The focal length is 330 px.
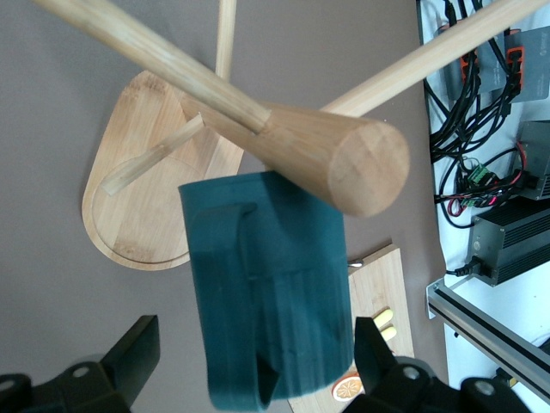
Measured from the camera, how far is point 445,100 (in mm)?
452

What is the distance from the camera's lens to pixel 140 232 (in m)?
0.347

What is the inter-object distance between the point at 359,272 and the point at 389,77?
401mm

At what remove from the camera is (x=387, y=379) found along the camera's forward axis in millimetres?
102

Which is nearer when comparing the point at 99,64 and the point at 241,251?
the point at 241,251

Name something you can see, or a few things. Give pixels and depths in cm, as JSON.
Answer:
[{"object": "cup", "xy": [276, 301], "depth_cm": 13.0}, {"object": "thick peg", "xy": [334, 155], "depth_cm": 7.6}]

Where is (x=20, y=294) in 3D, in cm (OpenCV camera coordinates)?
(-25.8, 8.5, 33.1)

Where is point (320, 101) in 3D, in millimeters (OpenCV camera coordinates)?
(49, -125, 384)

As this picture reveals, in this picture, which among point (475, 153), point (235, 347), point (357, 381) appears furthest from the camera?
point (357, 381)

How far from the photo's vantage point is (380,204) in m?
0.084

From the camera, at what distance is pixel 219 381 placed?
0.115 m

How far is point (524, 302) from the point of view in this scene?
749 millimetres

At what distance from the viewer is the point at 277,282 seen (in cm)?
12.9

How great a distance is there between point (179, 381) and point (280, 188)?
1.371ft

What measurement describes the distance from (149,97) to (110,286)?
8.12 inches

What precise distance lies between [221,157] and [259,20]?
142 mm

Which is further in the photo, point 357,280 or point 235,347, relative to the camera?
point 357,280

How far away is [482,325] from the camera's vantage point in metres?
0.496
